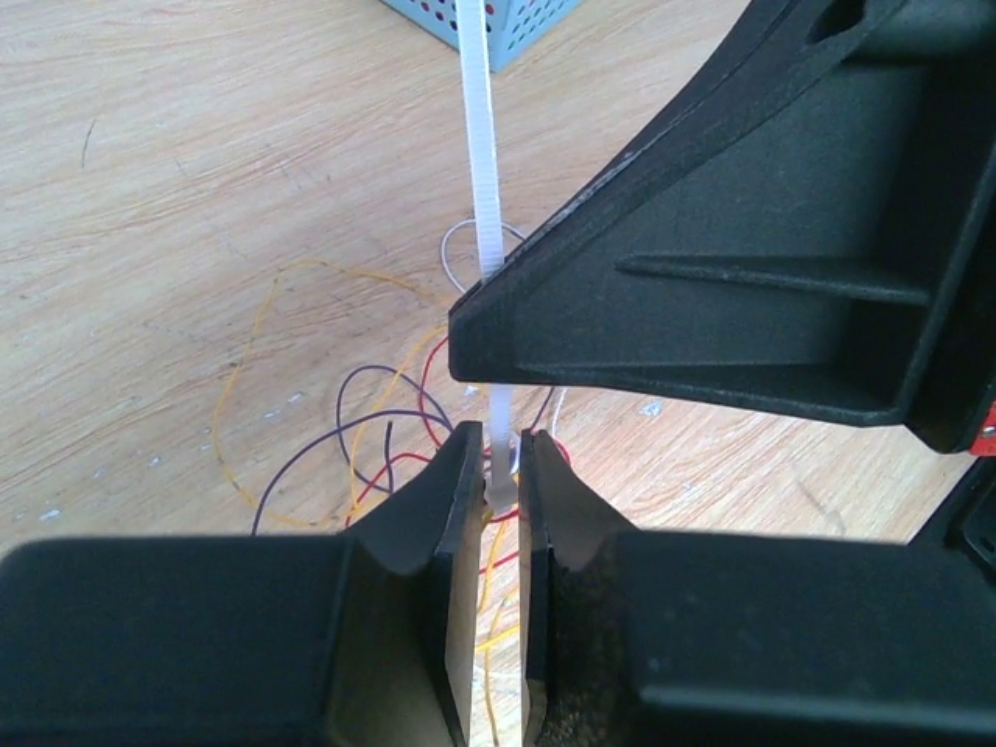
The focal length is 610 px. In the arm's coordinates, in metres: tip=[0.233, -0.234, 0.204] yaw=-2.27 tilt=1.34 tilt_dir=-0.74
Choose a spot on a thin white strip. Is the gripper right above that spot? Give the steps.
Thin white strip: pixel (472, 31)
Going straight down, the gripper lands at: (473, 448)
Offset right in the image ≈ -0.011 m
Offset up in the image ≈ 0.060 m
Image right, in the arm's axes = (cos(yaw), sin(yaw)) = (cos(-2.27), sin(-2.27)) = (-0.644, -0.765)
Image up, in the arm's axes = (-sin(yaw), cos(yaw)) = (0.765, -0.644)
Move = offset right × image right + offset up × image up = -0.011 × (-0.644, -0.765) + 0.060 × (0.765, -0.644) = (0.053, -0.030) m
New position = tip + move = (0.233, -0.234) + (0.053, -0.030) = (0.286, -0.264) m
Length of the move = √(0.053² + (-0.030)²) = 0.061 m
Lined up (within 0.02 m)? 0.061 ≥ 0.02, so no
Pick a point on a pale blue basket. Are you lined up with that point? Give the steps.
Pale blue basket: pixel (509, 24)
Going straight down, the gripper lands at: (473, 448)
Offset right in the image ≈ 0.040 m
Offset up in the image ≈ 0.388 m
Image right, in the arm's axes = (cos(yaw), sin(yaw)) = (cos(-2.27), sin(-2.27)) = (-0.644, -0.765)
Image up, in the arm's axes = (-sin(yaw), cos(yaw)) = (0.765, -0.644)
Move = offset right × image right + offset up × image up = 0.040 × (-0.644, -0.765) + 0.388 × (0.765, -0.644) = (0.271, -0.280) m
New position = tip + move = (0.233, -0.234) + (0.271, -0.280) = (0.504, -0.514) m
Length of the move = √(0.271² + (-0.280)²) = 0.390 m
Lined up (within 0.02 m)? 0.390 ≥ 0.02, so no
